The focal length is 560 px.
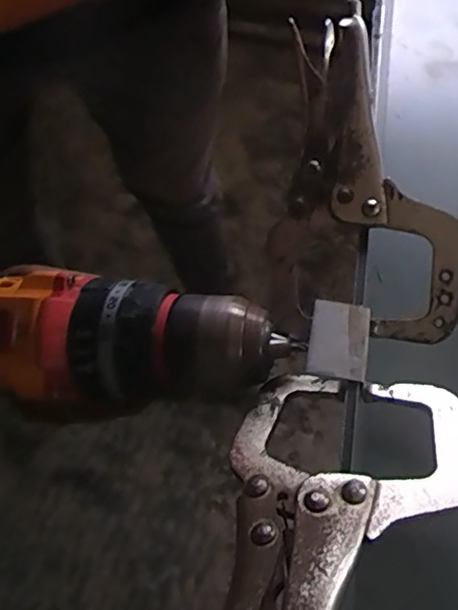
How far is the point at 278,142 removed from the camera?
1.51m

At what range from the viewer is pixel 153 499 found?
1069mm

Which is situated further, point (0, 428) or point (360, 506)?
point (0, 428)

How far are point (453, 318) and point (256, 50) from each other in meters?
1.69

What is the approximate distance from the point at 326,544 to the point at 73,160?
1.42m

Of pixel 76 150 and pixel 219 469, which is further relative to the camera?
pixel 76 150

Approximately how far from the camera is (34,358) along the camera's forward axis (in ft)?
0.75

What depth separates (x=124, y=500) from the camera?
3.528 ft

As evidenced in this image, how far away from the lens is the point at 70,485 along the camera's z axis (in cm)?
106.7

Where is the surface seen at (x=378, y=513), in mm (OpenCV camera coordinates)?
(47, 66, 178)

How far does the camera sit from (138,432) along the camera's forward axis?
116.7 centimetres

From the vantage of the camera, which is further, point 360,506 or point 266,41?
point 266,41

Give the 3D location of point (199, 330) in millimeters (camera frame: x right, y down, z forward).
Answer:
(-12, 10, 229)

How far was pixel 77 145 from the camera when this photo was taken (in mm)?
1496

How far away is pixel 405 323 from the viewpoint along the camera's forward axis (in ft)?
0.78

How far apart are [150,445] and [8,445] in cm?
26.6

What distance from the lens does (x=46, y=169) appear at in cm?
140.4

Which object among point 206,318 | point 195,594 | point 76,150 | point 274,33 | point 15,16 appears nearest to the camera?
point 206,318

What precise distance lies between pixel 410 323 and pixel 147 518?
0.92 m

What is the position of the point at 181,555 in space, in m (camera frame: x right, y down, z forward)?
(-0.084, 0.443, 1.009)

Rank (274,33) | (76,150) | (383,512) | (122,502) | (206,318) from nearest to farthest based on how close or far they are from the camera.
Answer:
1. (383,512)
2. (206,318)
3. (122,502)
4. (76,150)
5. (274,33)

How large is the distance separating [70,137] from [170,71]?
0.97 meters

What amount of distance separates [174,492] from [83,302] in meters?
0.91
